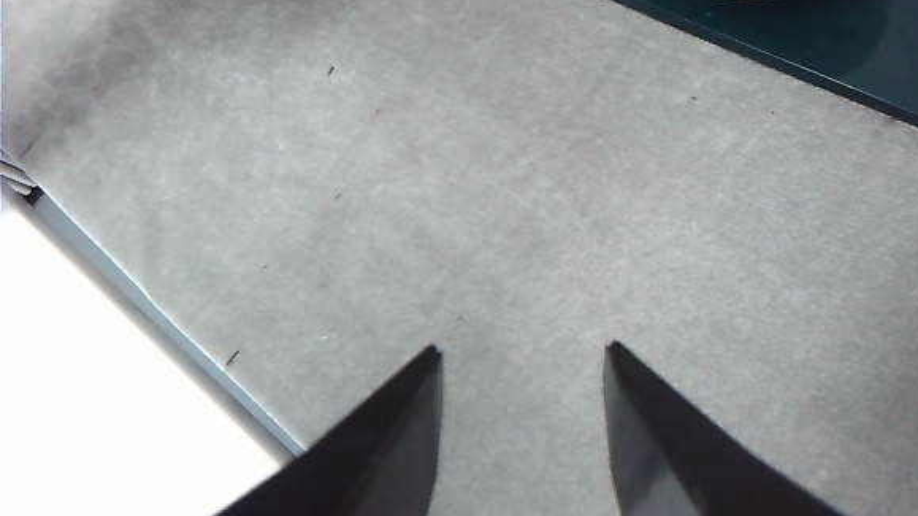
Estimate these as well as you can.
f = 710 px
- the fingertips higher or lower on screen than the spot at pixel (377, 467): higher
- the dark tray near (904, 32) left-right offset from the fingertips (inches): right 6
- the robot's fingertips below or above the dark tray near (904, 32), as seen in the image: below
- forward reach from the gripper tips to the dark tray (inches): 8
